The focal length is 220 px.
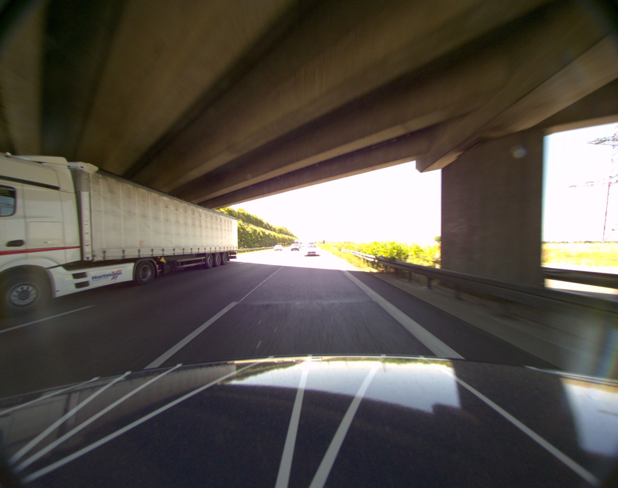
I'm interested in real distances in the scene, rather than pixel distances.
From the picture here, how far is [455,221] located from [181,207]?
1214cm

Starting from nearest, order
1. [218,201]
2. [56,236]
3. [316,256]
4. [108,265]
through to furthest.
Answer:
[56,236], [108,265], [218,201], [316,256]

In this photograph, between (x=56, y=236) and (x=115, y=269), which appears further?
(x=115, y=269)

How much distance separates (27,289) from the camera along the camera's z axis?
5.07 metres

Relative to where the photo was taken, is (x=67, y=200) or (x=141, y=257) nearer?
(x=67, y=200)

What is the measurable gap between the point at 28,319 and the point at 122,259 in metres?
2.85

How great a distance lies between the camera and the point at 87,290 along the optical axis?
6682 mm

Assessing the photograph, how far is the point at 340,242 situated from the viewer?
103ft

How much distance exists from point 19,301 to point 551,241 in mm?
11929

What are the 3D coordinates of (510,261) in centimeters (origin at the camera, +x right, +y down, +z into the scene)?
(459, 35, 497)

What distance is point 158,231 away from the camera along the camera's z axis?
9558 mm

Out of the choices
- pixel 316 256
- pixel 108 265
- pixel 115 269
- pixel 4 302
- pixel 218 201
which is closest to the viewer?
pixel 4 302

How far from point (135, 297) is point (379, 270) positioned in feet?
31.6

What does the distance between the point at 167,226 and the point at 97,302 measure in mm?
4359

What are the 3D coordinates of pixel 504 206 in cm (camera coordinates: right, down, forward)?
(450, -93, 503)

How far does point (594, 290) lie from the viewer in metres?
4.41

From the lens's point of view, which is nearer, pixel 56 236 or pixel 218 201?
pixel 56 236

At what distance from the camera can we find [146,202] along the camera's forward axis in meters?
8.90

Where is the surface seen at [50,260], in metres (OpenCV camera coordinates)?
(-6.66, 0.36, 5.56)

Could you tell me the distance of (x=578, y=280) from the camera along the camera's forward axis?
16.6ft

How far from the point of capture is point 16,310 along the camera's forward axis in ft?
16.0

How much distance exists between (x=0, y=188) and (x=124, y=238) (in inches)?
126

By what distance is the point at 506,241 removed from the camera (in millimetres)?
5021
